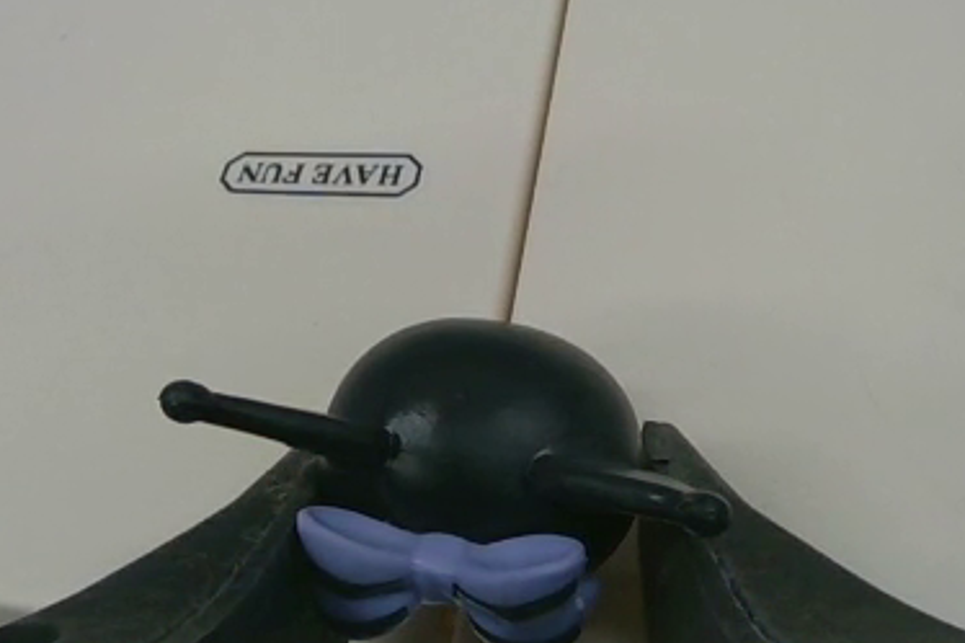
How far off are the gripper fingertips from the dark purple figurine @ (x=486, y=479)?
That's about 3.6 cm.

